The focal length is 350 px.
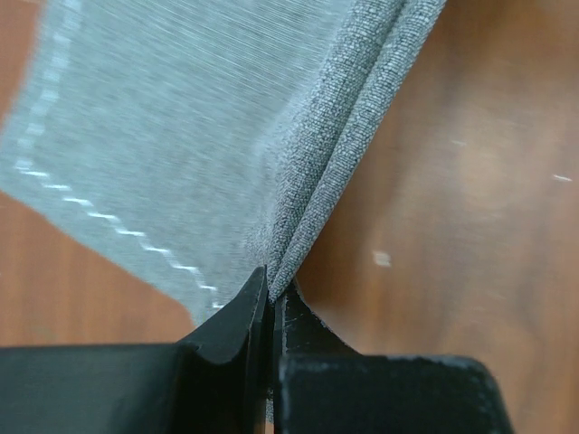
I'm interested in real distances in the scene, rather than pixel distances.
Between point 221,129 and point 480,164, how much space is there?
0.418 ft

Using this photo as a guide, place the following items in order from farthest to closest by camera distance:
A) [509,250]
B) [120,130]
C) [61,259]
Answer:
[61,259], [120,130], [509,250]

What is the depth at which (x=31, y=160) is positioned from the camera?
0.213 metres

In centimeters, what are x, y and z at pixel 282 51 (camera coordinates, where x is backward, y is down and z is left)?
(-17.0, -8.1, 0.6)

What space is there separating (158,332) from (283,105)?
148mm

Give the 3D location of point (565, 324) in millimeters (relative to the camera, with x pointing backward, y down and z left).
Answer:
(-156, 47, -121)

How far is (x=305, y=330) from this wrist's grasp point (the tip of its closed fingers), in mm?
65

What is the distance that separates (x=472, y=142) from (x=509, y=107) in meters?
0.021

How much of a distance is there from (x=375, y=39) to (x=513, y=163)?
3.32 inches

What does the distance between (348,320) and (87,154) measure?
6.88 inches

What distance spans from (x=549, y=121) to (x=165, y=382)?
181 millimetres

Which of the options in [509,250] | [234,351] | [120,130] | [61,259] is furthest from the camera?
[61,259]

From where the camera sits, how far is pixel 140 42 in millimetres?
188

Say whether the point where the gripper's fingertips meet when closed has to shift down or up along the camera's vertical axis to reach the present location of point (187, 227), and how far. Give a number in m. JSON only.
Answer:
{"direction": "up", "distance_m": 0.020}

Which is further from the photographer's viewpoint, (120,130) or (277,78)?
(120,130)

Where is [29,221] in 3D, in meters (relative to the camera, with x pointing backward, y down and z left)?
(-0.228, 0.001, 0.174)

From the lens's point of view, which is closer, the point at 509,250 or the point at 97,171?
the point at 509,250

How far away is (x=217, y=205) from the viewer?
0.189m

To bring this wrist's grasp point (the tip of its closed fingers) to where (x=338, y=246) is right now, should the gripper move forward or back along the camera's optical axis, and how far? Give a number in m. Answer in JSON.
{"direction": "forward", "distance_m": 0.030}

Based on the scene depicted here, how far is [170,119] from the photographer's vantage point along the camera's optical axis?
0.621ft

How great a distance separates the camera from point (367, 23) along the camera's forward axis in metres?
0.127

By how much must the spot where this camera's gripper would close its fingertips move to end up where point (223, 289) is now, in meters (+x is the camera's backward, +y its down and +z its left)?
(-0.043, 0.013, 0.031)

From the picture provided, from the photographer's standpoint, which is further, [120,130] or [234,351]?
[120,130]

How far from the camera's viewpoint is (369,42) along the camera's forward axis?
127mm

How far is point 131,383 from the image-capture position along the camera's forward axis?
0.031 m

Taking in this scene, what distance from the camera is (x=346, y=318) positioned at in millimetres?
178

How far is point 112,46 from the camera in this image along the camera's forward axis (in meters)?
0.192
